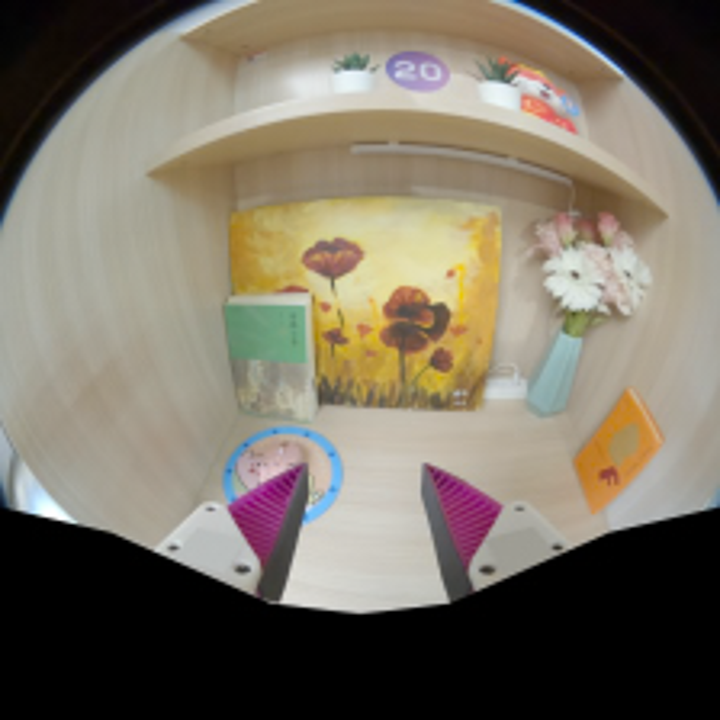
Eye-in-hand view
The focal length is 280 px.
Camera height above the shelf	415mm.
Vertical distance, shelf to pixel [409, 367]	101mm.
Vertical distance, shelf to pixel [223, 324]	195mm.
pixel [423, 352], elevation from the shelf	130mm.
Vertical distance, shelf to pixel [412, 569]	0mm.
